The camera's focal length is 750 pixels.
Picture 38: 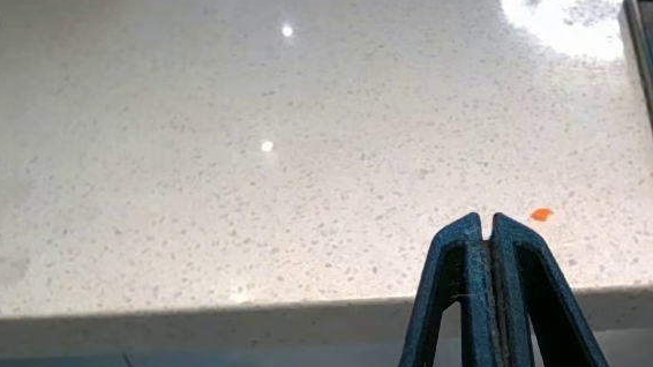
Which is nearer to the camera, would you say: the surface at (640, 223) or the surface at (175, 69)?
The surface at (640, 223)

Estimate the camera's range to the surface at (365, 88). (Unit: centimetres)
Approximately 54.2 centimeters

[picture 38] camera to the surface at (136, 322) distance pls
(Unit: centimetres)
Approximately 41.6 centimeters

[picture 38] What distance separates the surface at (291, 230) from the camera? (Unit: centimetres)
Approximately 44.4 centimeters

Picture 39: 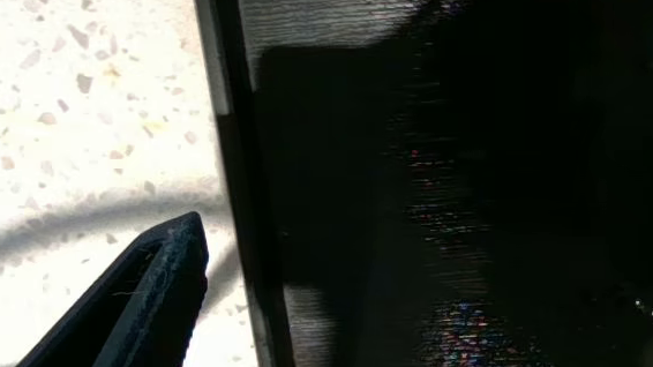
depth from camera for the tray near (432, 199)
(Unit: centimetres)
Approximately 18.3 centimeters

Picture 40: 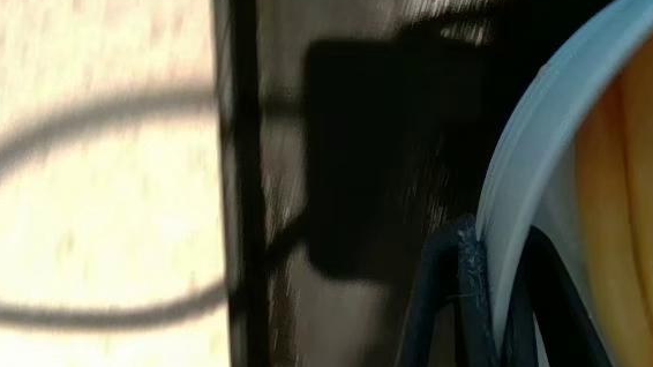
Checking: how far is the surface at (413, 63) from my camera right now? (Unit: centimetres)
Approximately 17.8 centimeters

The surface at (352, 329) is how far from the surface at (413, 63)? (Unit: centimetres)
Approximately 7.1 centimeters

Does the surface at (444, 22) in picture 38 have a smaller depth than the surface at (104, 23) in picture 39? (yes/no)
No

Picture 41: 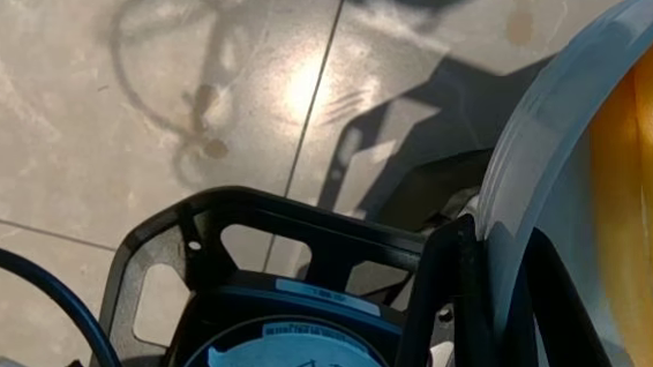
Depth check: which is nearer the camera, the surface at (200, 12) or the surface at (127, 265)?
The surface at (127, 265)

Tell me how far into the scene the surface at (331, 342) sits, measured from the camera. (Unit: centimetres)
Approximately 26.4 centimeters

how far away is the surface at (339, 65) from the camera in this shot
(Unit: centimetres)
Approximately 76.0 centimeters

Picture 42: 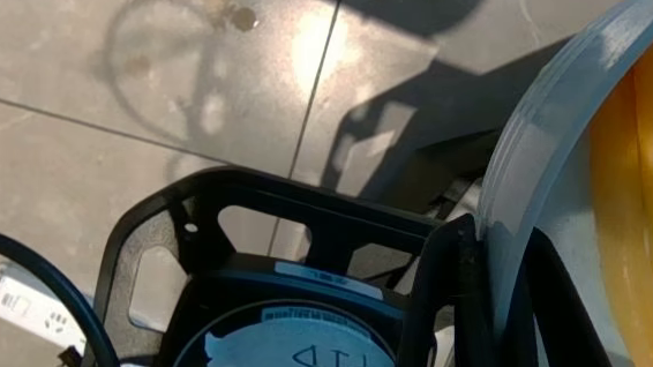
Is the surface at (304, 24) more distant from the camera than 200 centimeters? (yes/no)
No

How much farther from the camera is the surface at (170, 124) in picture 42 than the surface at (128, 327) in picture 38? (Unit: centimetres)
37.2 centimeters

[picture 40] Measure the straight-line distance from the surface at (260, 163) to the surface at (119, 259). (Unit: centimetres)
Approximately 5.6 centimeters

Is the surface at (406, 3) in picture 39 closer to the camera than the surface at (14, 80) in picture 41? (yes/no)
Yes

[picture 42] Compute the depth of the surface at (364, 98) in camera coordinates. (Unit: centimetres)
Approximately 77.0 centimeters

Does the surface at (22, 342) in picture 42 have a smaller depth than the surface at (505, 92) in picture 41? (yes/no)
No

